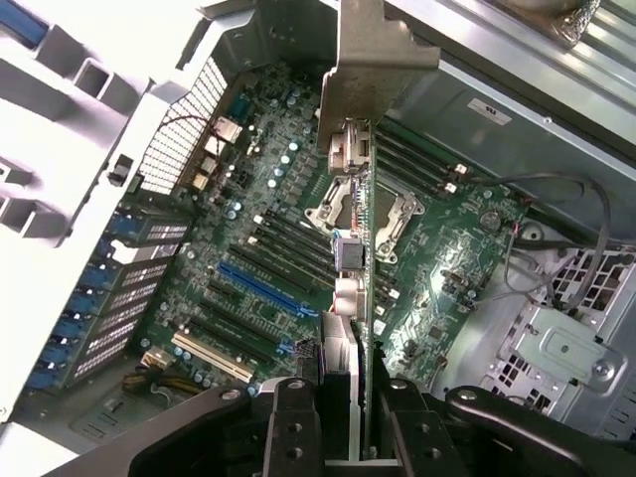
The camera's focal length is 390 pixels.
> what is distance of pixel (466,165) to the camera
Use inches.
Roughly 15.0 in from the viewpoint.
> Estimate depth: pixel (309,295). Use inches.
I'd estimate 15.2 in.
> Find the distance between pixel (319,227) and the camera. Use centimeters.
About 38.5 cm from the camera.
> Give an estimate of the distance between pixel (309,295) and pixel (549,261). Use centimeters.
roughly 25.5 cm
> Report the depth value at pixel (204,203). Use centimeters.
Roughly 38.5 cm.
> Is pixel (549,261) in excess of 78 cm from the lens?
no
